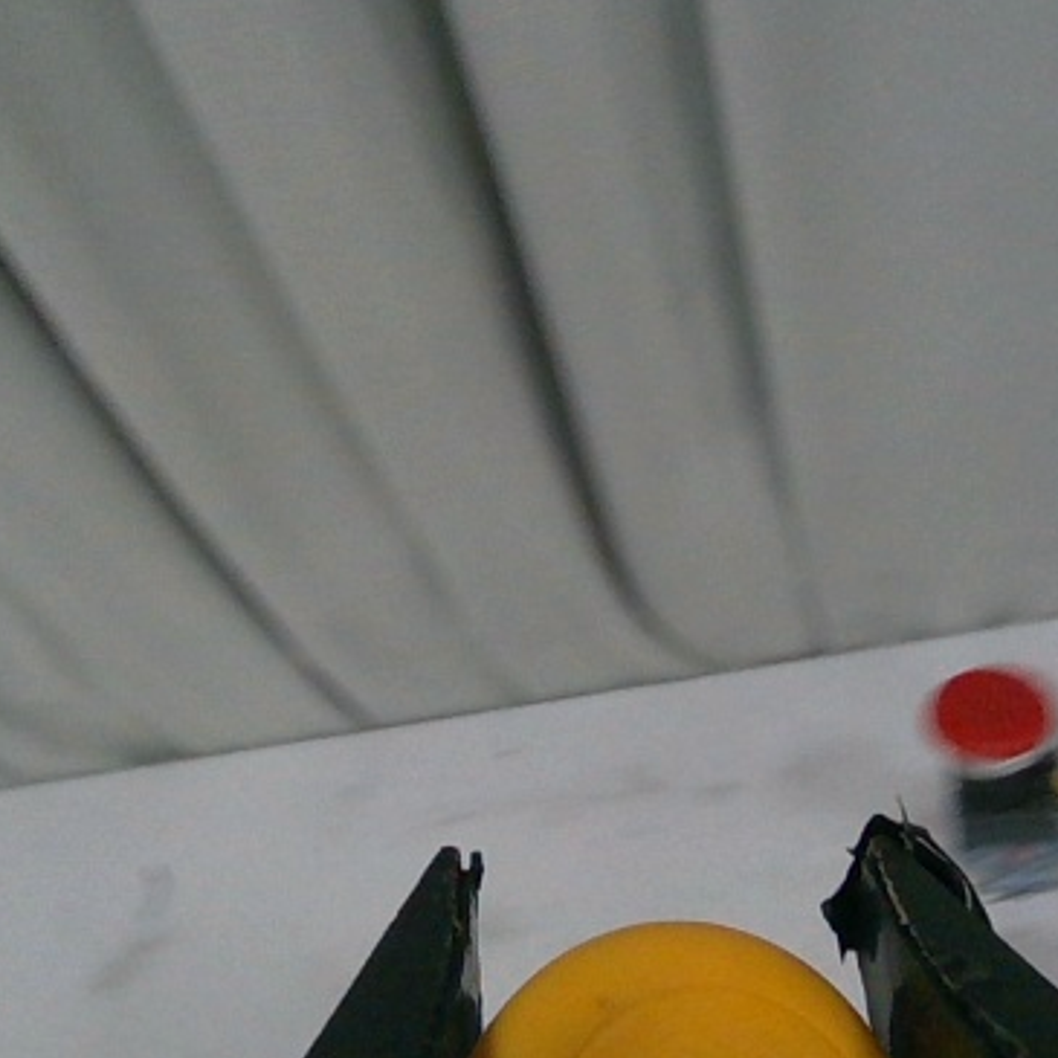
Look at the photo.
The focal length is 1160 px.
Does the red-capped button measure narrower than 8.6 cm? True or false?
true
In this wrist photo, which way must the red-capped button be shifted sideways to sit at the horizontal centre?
left
